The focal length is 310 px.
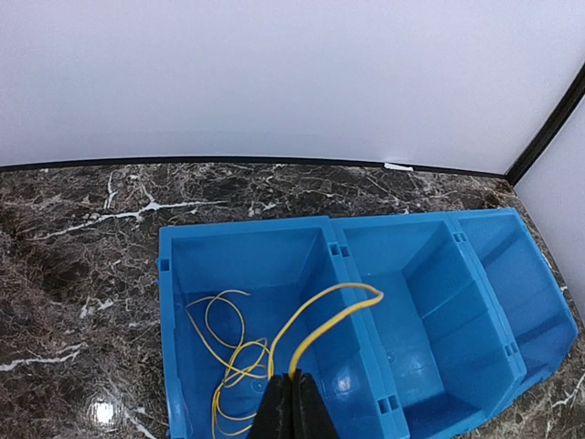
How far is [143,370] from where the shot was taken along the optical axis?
274 millimetres

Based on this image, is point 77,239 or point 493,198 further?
point 493,198

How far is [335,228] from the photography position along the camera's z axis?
0.286 meters

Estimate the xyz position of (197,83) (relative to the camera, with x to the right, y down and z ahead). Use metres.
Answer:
(-0.121, -0.190, 0.396)

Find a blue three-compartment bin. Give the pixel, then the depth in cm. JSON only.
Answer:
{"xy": [247, 226], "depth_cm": 26.6}

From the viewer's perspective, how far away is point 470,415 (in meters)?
0.244

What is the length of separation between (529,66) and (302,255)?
561mm

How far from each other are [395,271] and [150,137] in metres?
0.412

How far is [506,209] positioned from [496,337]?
0.668 ft

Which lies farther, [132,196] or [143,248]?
[132,196]

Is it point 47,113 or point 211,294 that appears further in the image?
point 47,113

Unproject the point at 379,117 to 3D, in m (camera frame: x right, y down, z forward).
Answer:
(0.160, -0.174, 0.493)

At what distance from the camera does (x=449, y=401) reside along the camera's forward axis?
0.292 meters

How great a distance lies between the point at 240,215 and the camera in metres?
0.417

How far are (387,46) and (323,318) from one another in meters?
0.373

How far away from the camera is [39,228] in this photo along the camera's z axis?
34.1cm

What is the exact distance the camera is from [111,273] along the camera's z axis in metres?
0.330

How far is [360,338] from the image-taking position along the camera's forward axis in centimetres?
22.0
